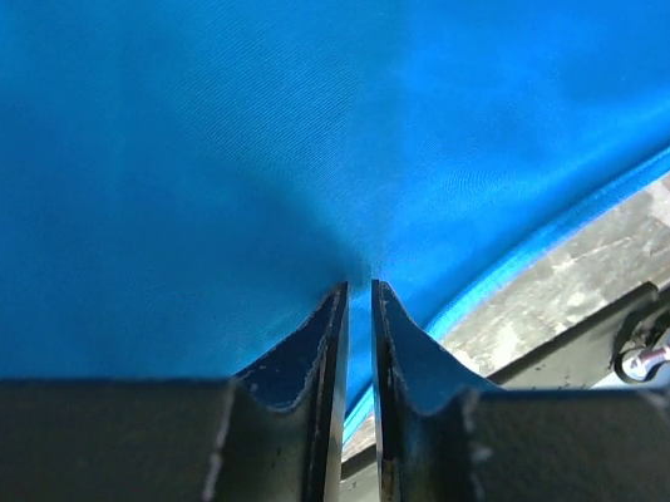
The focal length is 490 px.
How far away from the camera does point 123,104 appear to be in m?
0.098

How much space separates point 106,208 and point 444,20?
3.61 inches

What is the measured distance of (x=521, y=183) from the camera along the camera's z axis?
16.8cm

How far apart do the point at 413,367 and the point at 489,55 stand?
0.092 meters

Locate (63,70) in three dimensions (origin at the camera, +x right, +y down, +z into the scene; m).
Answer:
(-0.049, -0.033, 0.090)

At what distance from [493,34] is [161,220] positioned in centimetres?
9.8

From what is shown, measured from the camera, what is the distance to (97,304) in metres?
0.123

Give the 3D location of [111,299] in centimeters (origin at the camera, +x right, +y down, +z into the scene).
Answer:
(-5.5, 1.2, 12.4)

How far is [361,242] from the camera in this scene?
0.502 ft

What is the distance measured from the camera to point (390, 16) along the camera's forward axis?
11.2cm

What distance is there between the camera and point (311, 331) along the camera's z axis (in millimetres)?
105

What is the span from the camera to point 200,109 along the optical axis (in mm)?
105

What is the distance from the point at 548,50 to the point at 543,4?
0.016 m

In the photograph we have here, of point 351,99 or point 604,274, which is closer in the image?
point 351,99

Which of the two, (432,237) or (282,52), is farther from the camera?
(432,237)

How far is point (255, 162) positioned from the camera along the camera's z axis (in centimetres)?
11.9

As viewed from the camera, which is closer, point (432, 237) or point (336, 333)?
point (336, 333)
